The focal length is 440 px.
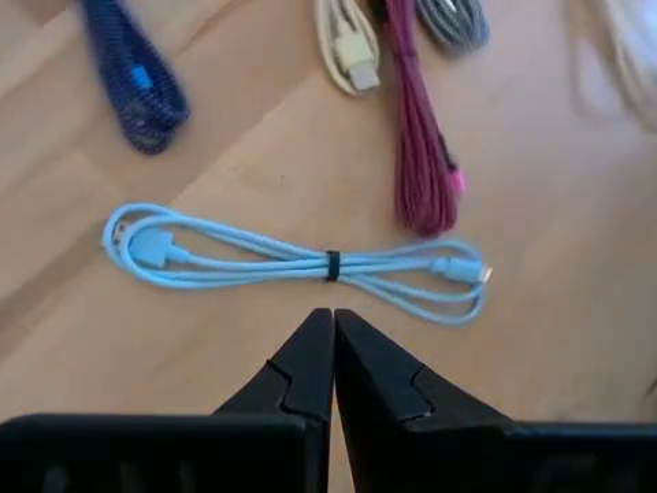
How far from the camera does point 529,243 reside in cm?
23.6

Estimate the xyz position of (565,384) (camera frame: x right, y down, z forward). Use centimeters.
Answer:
(11.8, 6.9, 23.0)

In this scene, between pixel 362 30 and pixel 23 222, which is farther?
pixel 362 30

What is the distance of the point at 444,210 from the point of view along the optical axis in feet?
0.692

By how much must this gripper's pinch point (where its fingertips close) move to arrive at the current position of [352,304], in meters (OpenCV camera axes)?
(0.010, 0.007, 0.096)

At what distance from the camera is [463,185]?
8.71 inches

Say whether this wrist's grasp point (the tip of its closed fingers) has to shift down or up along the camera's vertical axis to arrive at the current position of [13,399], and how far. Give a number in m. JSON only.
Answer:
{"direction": "down", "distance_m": 0.040}

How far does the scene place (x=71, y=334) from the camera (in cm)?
17.0

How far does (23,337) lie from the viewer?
165 millimetres

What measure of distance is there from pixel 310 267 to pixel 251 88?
3.50 inches

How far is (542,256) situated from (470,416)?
200 millimetres

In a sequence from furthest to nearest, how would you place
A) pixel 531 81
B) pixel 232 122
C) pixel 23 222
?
pixel 531 81 > pixel 232 122 > pixel 23 222

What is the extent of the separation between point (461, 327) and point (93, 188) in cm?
18.0

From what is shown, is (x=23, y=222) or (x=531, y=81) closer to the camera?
(x=23, y=222)

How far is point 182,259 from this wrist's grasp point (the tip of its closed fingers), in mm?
98

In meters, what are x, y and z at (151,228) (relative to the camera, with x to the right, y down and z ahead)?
(-0.076, -0.008, 0.183)

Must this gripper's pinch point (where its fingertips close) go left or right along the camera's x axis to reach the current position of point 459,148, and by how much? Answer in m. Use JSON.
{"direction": "right", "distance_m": 0.066}

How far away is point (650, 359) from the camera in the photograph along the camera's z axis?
246 millimetres

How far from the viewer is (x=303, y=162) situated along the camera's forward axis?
208 millimetres

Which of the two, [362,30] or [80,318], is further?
[362,30]

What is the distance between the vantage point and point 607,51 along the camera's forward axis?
269 millimetres

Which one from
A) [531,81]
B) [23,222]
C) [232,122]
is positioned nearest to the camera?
[23,222]

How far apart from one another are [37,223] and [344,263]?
0.132m

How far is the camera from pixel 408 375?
0.072 metres

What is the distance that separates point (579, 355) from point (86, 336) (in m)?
0.235

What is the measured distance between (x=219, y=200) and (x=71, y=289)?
0.236 feet

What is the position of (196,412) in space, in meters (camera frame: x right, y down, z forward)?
(-0.055, 0.070, 0.180)
